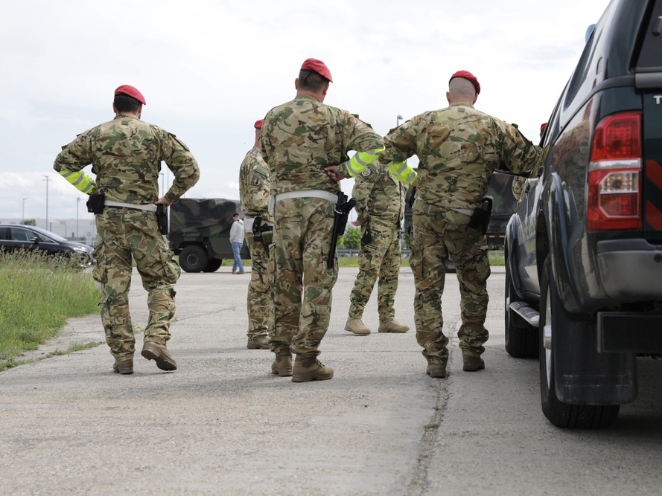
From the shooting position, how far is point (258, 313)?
7765mm

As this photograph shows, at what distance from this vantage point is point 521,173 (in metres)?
5.93

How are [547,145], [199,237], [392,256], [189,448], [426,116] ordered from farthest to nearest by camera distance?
[199,237], [392,256], [426,116], [547,145], [189,448]

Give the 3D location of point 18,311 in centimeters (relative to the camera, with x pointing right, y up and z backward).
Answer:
(-316, -65, -922)

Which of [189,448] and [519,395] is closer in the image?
[189,448]

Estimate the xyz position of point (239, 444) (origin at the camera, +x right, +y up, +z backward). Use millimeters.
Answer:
(-398, -854, -3962)

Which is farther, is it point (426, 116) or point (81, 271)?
point (81, 271)

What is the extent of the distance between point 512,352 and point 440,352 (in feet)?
4.00

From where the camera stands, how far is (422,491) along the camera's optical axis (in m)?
3.20

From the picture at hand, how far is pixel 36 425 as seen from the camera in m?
4.46

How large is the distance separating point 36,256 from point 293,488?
9.88 metres

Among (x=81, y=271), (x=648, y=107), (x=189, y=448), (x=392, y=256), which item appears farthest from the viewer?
(x=81, y=271)

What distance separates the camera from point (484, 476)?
3.39m

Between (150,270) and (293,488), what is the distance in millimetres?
3411

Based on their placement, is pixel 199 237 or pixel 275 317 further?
pixel 199 237

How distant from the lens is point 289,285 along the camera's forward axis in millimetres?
6035

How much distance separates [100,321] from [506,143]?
589 cm

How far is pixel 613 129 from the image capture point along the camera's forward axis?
3.27m

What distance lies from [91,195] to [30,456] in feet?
9.36

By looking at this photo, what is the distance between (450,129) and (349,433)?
2.37 m

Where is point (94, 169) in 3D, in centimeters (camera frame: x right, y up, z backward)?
(-167, 55, -645)

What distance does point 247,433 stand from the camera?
4.18 m

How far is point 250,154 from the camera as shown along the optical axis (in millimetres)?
7835
